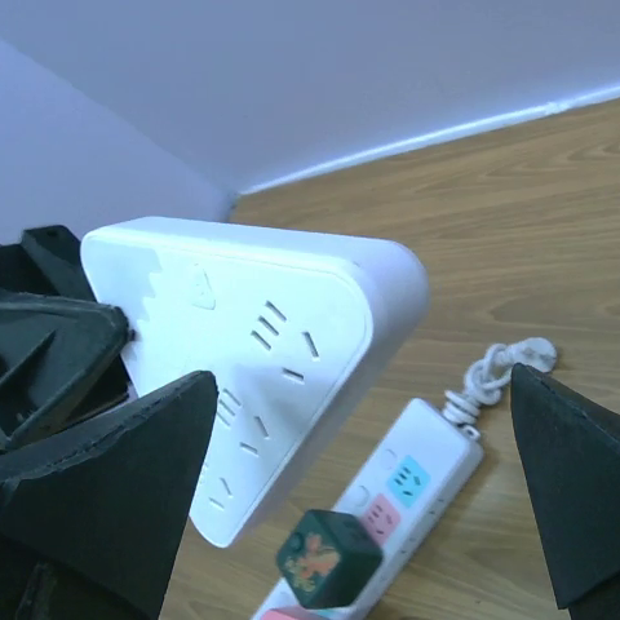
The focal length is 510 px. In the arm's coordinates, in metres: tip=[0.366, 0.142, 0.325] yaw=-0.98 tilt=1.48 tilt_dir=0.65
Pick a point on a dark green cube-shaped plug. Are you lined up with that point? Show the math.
Dark green cube-shaped plug: pixel (330, 556)
Going straight down, the gripper lands at: (361, 379)
Gap right in the image ≈ -0.193 m
Gap up in the image ≈ -0.007 m
Image right, in the arm's axes = (cos(yaw), sin(yaw)) = (cos(-0.98), sin(-0.98)) = (0.557, -0.830)
Image up, in the arm's axes = (-sin(yaw), cos(yaw)) = (0.830, 0.557)
Move = gap right × image right + gap up × image up = -0.193 × (0.557, -0.830) + (-0.007) × (0.830, 0.557) = (-0.113, 0.156) m
Target = tip + move = (0.366, 0.142) + (-0.113, 0.156) = (0.253, 0.298) m
Distance to move = √((-0.113)² + 0.156²) = 0.193 m
Lined up (within 0.02 m)? 0.193 ≥ 0.02, so no
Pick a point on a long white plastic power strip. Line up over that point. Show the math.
Long white plastic power strip: pixel (426, 457)
Going straight down, the gripper lands at: (361, 379)
Gap right in the image ≈ -0.134 m (measured parallel to the ground, though from here the point appears right of the landing spot)
Gap up in the image ≈ 0.071 m (measured parallel to the ground, though from here the point appears below the landing spot)
Image right, in the arm's axes = (cos(yaw), sin(yaw)) = (cos(-0.98), sin(-0.98)) = (0.557, -0.830)
Image up, in the arm's axes = (-sin(yaw), cos(yaw)) = (0.830, 0.557)
Move = gap right × image right + gap up × image up = -0.134 × (0.557, -0.830) + 0.071 × (0.830, 0.557) = (-0.016, 0.151) m
Target = tip + move = (0.366, 0.142) + (-0.016, 0.151) = (0.350, 0.293) m
Distance to move = √((-0.016)² + 0.151²) = 0.152 m
Already lined up (within 0.02 m)? 0.152 ≥ 0.02, so no
